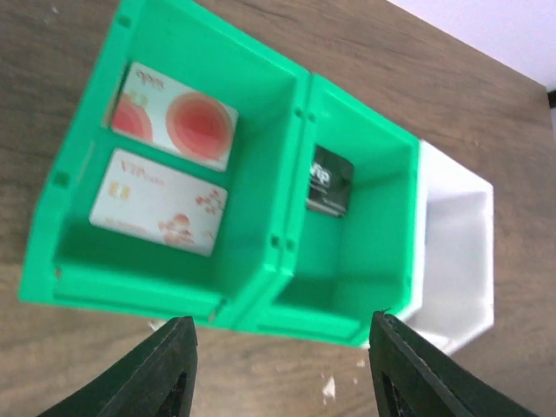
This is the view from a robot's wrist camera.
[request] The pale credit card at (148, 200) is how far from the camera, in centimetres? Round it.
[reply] around 24 cm
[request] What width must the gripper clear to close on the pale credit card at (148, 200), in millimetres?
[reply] around 53 mm
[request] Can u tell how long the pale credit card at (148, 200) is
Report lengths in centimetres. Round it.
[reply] around 8 cm
